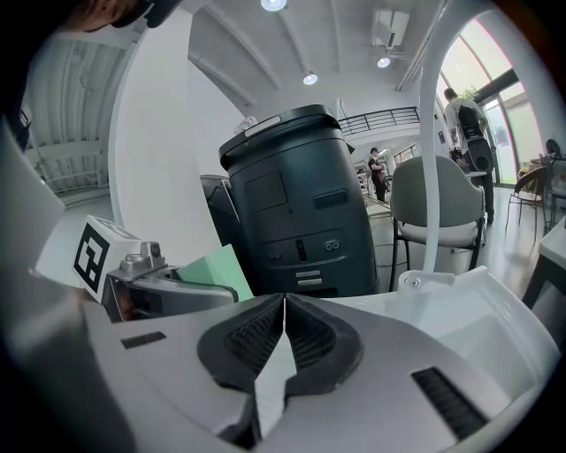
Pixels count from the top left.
What's the distance to the spot at column 178, row 198 from the camera position, in mm?

291 mm from the camera.

Is the spot at column 199, row 199 or is the spot at column 228, row 216 the farther one from the camera?

The spot at column 228, row 216 is the more distant one.

Give the depth of the spot at column 301, row 213 relative to the camera. Measure in mm.

464 mm, roughly.

Say how far the spot at column 178, row 198 is from the spot at column 199, row 199. Measure in mm.

About 68 mm.

